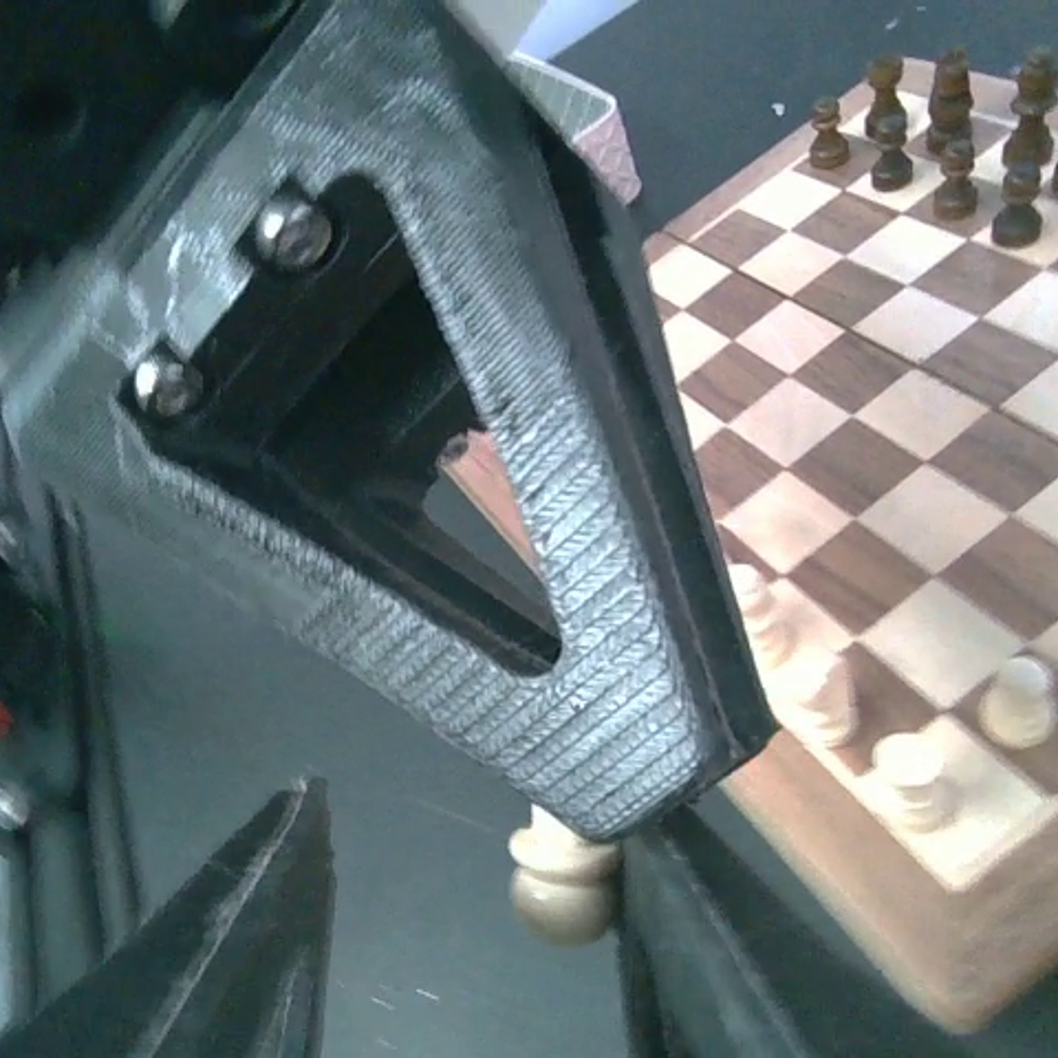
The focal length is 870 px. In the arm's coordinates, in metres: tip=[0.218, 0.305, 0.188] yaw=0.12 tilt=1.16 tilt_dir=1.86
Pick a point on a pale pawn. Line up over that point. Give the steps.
Pale pawn: pixel (563, 880)
Going straight down, the gripper lands at: (706, 1045)
Gap right in the image: about 0.010 m (as if seen from straight overhead; perspective puts the point's pixel left of the landing spot)
Gap up in the image: about -0.007 m (as if seen from straight overhead; perspective puts the point's pixel above the landing spot)
Image right, in the arm's axes = (cos(yaw), sin(yaw)) = (cos(0.12), sin(0.12)) = (0.993, 0.120)
Image up, in the arm's axes = (-sin(yaw), cos(yaw)) = (-0.120, 0.993)
Move = gap right * image right + gap up * image up = 0.010 * (0.993, 0.120) + (-0.007) * (-0.120, 0.993) = (0.011, -0.006) m
Goal = tip + move = (0.218, 0.305) + (0.011, -0.006) = (0.229, 0.299) m
Distance to move = sqrt(0.011^2 + (-0.006)^2) = 0.013 m
Lined up already (within 0.02 m)? 0.013 < 0.02, so yes
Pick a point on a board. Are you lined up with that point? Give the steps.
Board: pixel (926, 413)
Going straight down, the gripper lands at: (706, 1045)
Gap right in the image: about 0.105 m
Gap up in the image: about 0.175 m
Image right, in the arm's axes = (cos(yaw), sin(yaw)) = (cos(0.12), sin(0.12)) = (0.993, 0.120)
Image up, in the arm's axes = (-sin(yaw), cos(yaw)) = (-0.120, 0.993)
Move = gap right * image right + gap up * image up = 0.105 * (0.993, 0.120) + 0.175 * (-0.120, 0.993) = (0.083, 0.186) m
Goal = tip + move = (0.218, 0.305) + (0.083, 0.186) = (0.301, 0.491) m
Distance to move = sqrt(0.083^2 + 0.186^2) = 0.204 m
Lined up (within 0.02 m)? 0.204 >= 0.02, so no
